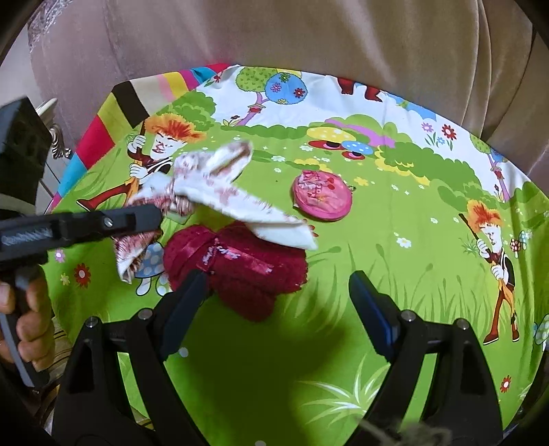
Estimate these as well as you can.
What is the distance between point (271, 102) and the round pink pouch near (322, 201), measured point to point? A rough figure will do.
Approximately 13 inches.
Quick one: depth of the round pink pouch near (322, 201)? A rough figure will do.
Approximately 9 inches.
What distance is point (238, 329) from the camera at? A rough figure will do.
Approximately 6 inches.
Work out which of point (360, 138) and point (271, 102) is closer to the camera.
Point (360, 138).
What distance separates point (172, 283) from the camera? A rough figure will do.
Approximately 6 inches.
